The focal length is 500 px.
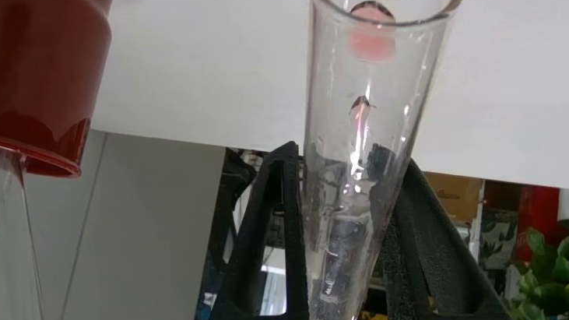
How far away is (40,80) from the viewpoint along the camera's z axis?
0.185 meters

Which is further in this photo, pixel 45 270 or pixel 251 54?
pixel 45 270

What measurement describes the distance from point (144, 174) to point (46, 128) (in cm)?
52.0

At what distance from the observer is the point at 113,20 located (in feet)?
0.908

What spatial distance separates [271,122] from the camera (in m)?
0.407

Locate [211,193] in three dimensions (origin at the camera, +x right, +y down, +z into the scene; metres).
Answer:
(-0.132, 0.061, 0.919)

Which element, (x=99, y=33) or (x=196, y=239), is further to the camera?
(x=196, y=239)

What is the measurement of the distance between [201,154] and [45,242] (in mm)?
374

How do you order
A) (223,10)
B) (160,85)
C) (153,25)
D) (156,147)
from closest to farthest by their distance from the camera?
(223,10)
(153,25)
(160,85)
(156,147)

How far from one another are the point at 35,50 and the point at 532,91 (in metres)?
0.234

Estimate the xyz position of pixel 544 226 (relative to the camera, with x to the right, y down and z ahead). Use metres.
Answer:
(1.333, 0.338, 2.518)

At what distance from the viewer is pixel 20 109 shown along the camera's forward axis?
0.179 meters

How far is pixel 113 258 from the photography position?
634mm

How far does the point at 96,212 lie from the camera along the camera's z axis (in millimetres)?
596

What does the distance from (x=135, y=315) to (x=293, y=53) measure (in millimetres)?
541

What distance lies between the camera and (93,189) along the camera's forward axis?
0.587 metres

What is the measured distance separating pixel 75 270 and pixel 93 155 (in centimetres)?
13.2

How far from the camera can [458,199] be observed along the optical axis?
2.440 metres

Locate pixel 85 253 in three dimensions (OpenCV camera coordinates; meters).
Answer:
(-0.229, 0.108, 0.579)

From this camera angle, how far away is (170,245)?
2.554 feet

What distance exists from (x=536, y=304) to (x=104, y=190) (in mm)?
2154

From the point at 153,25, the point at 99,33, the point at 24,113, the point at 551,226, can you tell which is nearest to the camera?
the point at 24,113

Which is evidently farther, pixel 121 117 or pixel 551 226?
pixel 551 226
